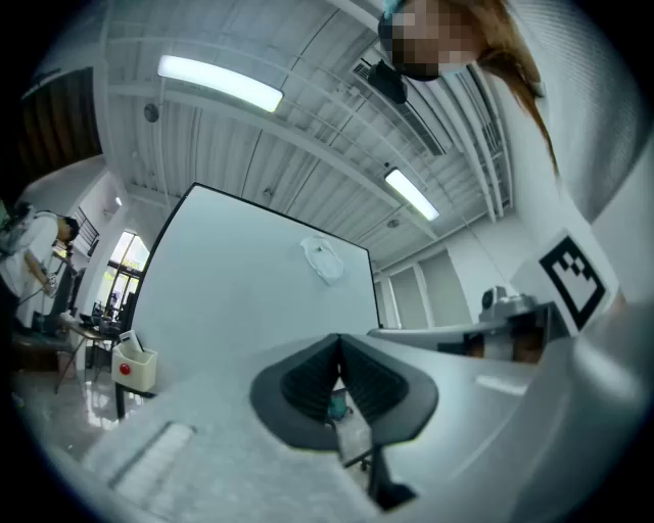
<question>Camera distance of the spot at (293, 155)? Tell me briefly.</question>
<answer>4.6 ft.</answer>
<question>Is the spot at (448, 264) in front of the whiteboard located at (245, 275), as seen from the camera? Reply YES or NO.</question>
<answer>NO</answer>
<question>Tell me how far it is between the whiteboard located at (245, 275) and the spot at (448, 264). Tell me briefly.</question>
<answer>Estimated: 10.5 ft.</answer>
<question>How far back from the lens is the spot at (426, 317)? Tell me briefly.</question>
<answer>Depth: 8.1 ft.</answer>
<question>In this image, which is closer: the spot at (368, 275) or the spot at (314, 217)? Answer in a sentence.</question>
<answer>The spot at (368, 275) is closer to the camera.</answer>
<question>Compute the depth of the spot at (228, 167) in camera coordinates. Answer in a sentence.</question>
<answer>I'd say 4.6 ft.</answer>
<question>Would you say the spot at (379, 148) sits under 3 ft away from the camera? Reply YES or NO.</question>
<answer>NO</answer>
